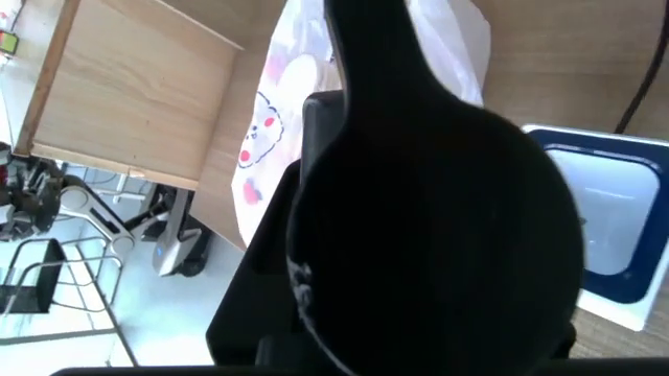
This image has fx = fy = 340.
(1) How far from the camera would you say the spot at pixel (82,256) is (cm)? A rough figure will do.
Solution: 289 cm from the camera.
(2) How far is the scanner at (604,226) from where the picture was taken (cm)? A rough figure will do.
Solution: Close to 19 cm.
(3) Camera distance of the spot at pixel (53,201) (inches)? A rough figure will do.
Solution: I'd say 53 in.
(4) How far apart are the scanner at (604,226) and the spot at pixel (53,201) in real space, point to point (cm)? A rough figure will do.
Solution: Estimated: 173 cm.
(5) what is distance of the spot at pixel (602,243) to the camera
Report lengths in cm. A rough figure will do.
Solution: Estimated at 19 cm.
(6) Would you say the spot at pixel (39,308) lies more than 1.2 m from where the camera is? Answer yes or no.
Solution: Yes.
